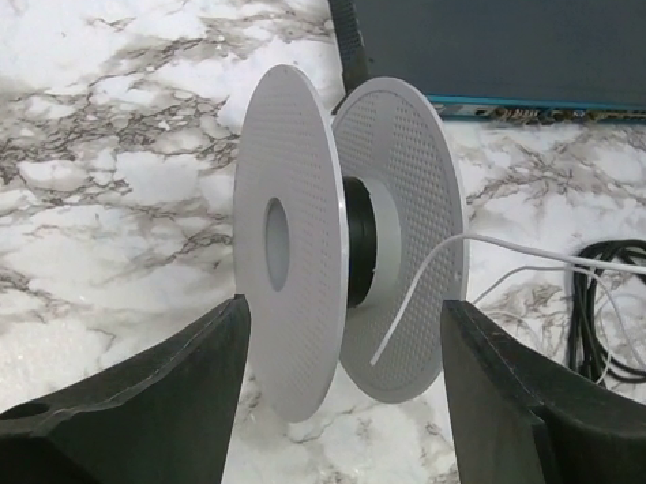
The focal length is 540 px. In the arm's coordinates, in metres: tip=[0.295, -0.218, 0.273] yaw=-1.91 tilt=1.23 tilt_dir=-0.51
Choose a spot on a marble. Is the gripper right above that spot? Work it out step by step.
Marble: pixel (105, 44)
Where the gripper would land: (199, 379)
Gap right in the picture ≈ -0.094 m
Gap up in the picture ≈ 0.240 m
Picture right, in the arm's axes = (cos(yaw), sin(yaw)) = (cos(-1.91), sin(-1.91)) = (-0.333, -0.943)
Picture up, in the arm's axes = (-sin(yaw), cos(yaw)) = (0.943, -0.333)
Move = gap right × picture right + gap up × picture up = -0.094 × (-0.333, -0.943) + 0.240 × (0.943, -0.333) = (0.258, 0.009) m
New position = tip + move = (0.295, -0.218) + (0.258, 0.009) = (0.553, -0.209) m
Distance to move = √(0.258² + 0.009²) = 0.258 m
Lined up (within 0.02 m)? 0.258 ≥ 0.02, so no
